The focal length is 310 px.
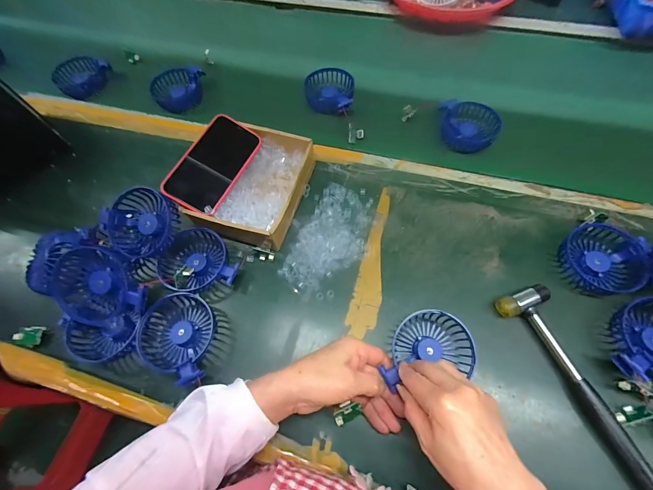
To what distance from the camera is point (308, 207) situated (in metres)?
0.46

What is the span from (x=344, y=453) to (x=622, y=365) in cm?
31.7

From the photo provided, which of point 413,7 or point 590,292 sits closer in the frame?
point 590,292

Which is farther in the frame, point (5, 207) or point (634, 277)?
point (5, 207)

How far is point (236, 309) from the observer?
1.355 feet

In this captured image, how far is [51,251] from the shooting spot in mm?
395

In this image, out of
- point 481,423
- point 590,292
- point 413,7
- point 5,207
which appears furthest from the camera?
point 413,7

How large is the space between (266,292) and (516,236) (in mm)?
353

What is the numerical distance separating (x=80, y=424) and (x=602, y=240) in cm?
128.8

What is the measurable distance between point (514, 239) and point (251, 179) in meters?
0.39

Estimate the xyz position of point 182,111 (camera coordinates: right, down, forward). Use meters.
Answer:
(-0.264, -0.246, 0.563)

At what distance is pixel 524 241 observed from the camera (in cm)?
42.1

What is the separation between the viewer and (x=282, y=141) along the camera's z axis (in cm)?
45.9

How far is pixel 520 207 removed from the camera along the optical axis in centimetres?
43.9

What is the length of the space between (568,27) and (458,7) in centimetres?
21.7

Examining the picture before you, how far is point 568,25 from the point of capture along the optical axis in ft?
1.99

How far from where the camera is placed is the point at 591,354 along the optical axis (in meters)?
0.35

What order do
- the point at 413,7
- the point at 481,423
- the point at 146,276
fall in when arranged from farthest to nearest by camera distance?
the point at 413,7, the point at 146,276, the point at 481,423

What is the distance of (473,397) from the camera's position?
0.862ft

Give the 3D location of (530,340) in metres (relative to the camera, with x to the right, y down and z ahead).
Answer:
(0.244, 0.114, 0.366)

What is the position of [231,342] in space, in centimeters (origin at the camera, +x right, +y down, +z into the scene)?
(-12.3, 12.6, 39.7)

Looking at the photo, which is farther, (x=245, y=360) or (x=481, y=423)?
(x=245, y=360)

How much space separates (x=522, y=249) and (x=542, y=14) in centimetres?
59.3
